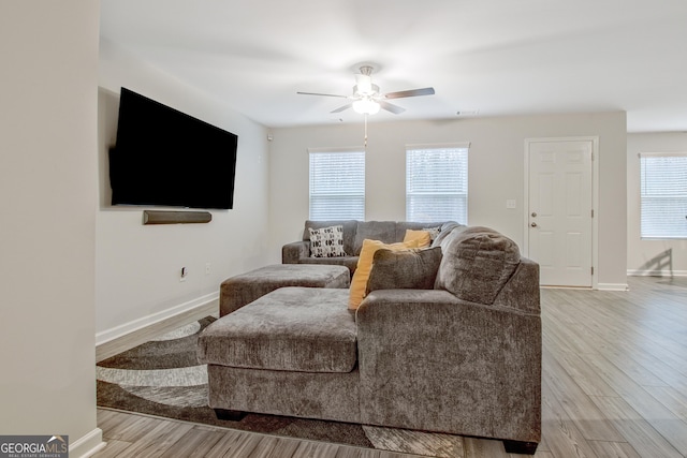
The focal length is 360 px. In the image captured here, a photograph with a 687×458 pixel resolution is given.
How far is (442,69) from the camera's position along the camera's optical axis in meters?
3.41

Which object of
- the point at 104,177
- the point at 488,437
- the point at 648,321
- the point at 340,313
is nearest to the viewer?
the point at 488,437

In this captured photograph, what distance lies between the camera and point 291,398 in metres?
1.61

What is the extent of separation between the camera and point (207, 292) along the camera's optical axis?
4230 millimetres

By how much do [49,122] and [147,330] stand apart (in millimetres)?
2288

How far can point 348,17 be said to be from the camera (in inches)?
98.6

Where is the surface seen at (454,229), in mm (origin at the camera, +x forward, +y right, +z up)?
(2246, 692, 0)

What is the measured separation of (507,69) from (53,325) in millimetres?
3832

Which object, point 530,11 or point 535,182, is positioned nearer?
point 530,11

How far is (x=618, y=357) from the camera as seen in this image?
2.52 meters

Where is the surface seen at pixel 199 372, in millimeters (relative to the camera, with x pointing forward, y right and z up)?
(2238, -897, -893)

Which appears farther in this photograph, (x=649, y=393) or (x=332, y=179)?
(x=332, y=179)

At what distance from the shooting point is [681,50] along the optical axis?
9.86ft

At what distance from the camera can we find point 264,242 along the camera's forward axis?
5.66 m

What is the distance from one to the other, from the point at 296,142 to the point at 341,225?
162 centimetres

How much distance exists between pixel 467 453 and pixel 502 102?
13.4ft

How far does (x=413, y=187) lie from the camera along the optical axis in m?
5.33

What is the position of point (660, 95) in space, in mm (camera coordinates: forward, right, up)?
(4137, 3641, 1528)

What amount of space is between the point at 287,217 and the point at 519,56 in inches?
149

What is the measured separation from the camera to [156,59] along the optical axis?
3188 mm

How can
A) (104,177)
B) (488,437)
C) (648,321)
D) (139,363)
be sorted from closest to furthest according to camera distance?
(488,437)
(139,363)
(104,177)
(648,321)

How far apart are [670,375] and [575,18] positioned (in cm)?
243
